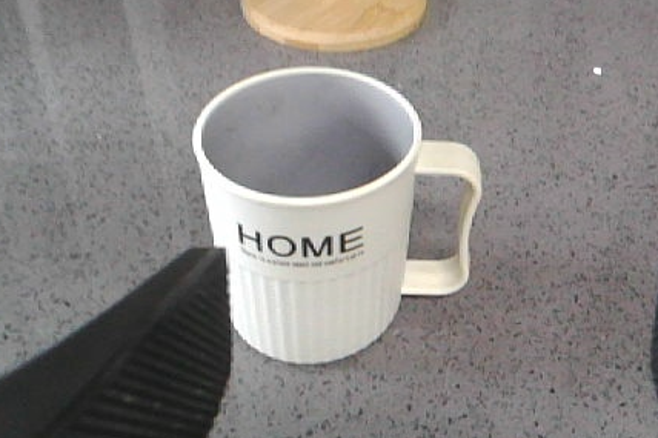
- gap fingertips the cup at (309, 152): 0.23 m.
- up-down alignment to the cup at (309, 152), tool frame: Down by 0.06 m.
